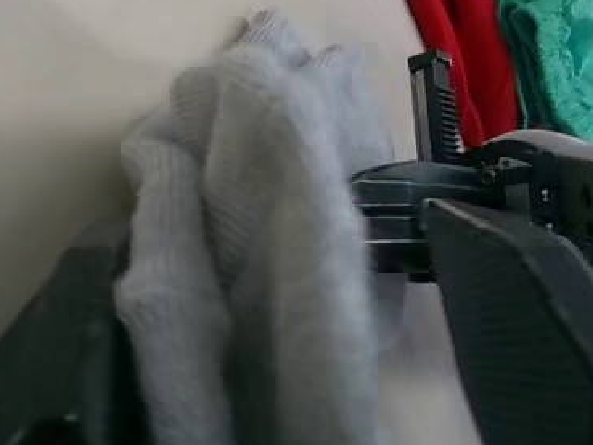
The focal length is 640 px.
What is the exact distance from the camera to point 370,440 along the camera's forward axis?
0.068 metres

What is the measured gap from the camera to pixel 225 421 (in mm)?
69

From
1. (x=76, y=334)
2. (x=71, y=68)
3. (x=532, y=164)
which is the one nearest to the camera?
(x=76, y=334)

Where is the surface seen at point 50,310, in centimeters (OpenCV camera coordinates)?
(-2.4, 0.9, 6.1)

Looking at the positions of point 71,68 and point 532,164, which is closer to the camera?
point 71,68

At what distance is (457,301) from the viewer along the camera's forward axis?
83 mm

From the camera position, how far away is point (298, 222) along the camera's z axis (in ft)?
0.239

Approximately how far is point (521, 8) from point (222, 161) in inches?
14.22

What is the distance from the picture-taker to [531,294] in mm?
71

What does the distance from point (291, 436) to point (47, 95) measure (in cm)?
6.6

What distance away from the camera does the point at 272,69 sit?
0.080 metres

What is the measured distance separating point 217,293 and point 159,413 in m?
0.016

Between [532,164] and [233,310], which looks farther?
[532,164]

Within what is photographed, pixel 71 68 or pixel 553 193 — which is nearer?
pixel 71 68

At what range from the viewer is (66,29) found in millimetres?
105

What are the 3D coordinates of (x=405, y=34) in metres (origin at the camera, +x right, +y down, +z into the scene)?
(0.054, -0.094, 0.316)

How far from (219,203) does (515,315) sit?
36 mm

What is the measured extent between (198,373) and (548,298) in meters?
0.037

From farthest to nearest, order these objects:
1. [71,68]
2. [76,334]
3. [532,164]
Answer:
[532,164] > [71,68] > [76,334]

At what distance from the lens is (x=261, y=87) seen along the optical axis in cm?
7.7

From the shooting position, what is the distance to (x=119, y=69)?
4.51 inches

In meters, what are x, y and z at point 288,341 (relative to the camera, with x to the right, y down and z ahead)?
(-0.001, 0.013, 0.069)
